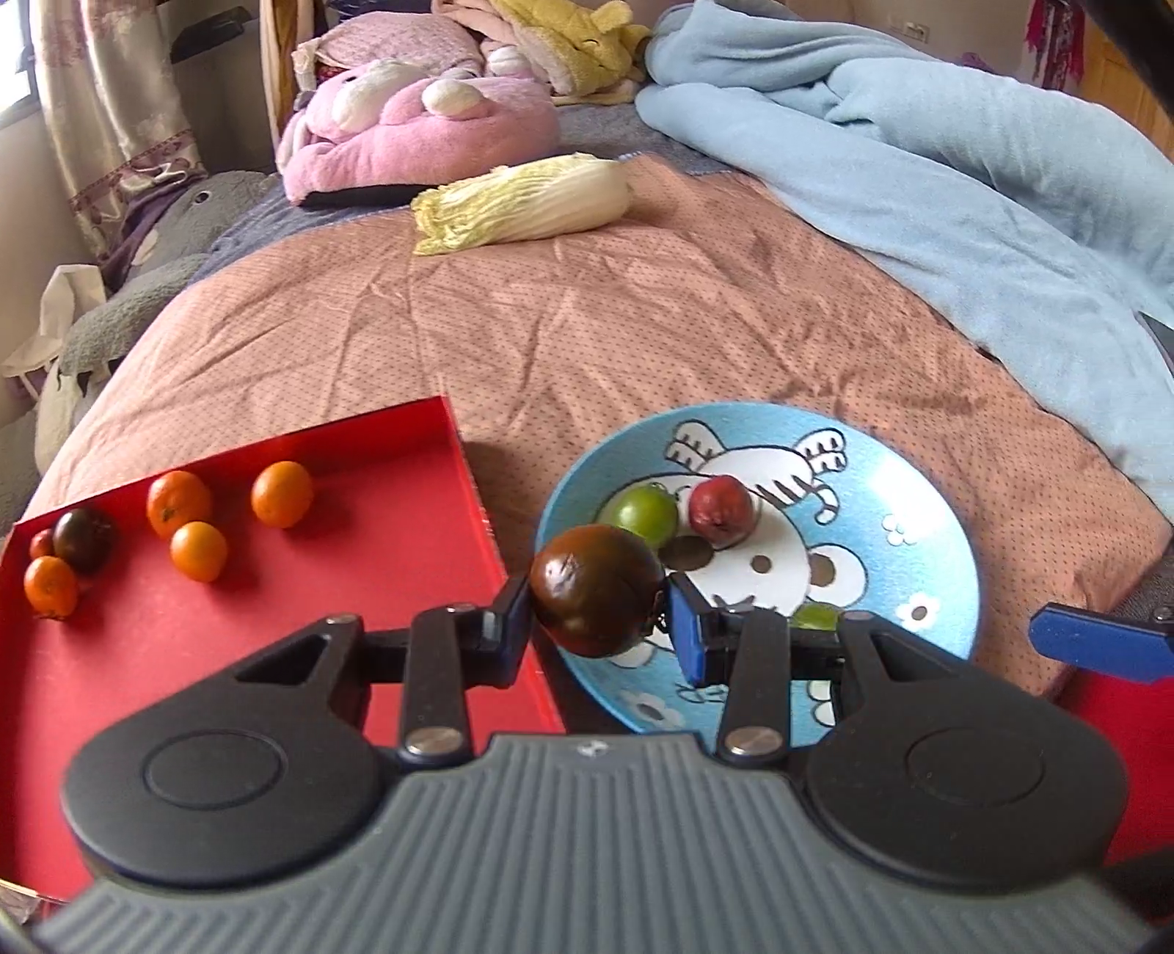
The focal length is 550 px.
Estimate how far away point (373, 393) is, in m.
0.337
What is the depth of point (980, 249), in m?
0.361
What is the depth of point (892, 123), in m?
0.448
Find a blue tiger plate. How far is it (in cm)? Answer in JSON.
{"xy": [932, 529], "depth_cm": 23.2}
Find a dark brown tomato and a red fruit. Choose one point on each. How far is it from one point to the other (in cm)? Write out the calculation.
Dark brown tomato: pixel (596, 591), depth ≈ 12.7 cm
Red fruit: pixel (723, 507), depth ≈ 24.7 cm
Difference across the image ≈ 6.0 cm
Depth difference = 24.7 - 12.7 = 12.0 cm
Straight-line distance = √(difference across the image² + depth difference²) = √(6.0² + 12.0²) = 13.4 cm
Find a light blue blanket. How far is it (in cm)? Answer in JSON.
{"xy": [918, 169], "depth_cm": 39.6}
